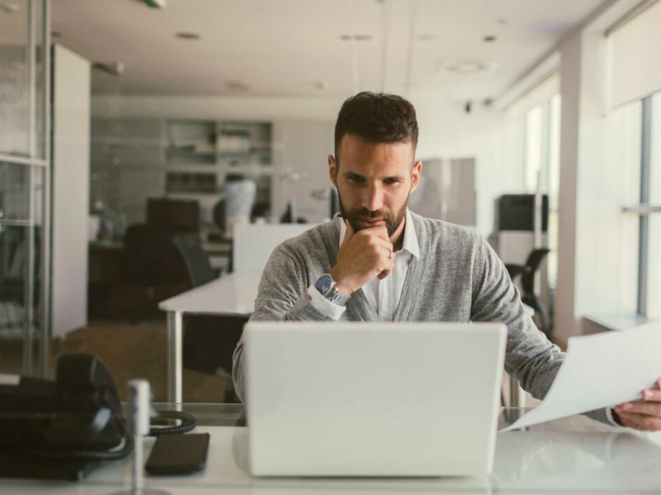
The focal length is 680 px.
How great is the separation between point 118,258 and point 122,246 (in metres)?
0.21

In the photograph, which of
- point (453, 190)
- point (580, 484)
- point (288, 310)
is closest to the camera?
point (580, 484)

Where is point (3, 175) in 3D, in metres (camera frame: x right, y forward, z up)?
(-1.85, 3.92, 0.41)

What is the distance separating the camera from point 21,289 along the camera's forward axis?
4.30 m

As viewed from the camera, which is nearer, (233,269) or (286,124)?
(233,269)

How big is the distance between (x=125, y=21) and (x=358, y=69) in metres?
2.79

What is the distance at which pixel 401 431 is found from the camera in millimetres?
783

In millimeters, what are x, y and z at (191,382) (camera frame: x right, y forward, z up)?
(-886, 4374, -863)

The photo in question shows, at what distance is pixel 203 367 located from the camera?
2.76 m

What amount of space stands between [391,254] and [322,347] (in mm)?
543

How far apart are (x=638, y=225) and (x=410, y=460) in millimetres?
5064

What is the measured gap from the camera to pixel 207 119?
9.88m

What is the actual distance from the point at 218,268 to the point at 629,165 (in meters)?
3.71

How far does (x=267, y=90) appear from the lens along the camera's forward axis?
9253 mm

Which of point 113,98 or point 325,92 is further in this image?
point 325,92

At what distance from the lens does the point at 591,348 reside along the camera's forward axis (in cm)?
87

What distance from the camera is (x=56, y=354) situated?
510cm

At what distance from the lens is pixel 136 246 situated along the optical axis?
6.47 metres

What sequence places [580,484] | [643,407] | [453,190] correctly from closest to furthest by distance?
[580,484]
[643,407]
[453,190]

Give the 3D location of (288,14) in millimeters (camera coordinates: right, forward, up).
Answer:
(-343, 5570, 1904)

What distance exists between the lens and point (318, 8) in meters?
5.39

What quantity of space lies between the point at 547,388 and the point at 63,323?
5.31m
